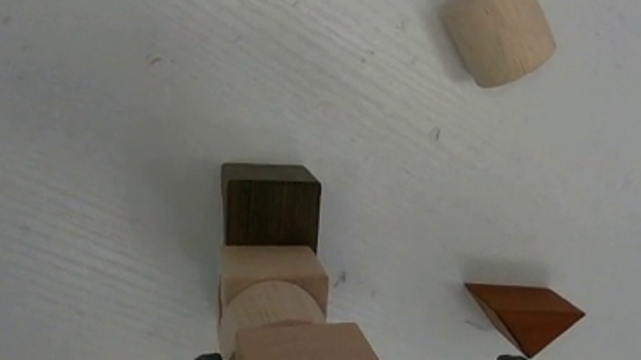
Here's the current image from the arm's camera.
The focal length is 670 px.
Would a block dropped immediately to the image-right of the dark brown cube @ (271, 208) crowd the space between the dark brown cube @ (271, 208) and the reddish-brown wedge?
yes
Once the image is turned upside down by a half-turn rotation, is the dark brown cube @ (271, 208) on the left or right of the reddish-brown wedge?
right
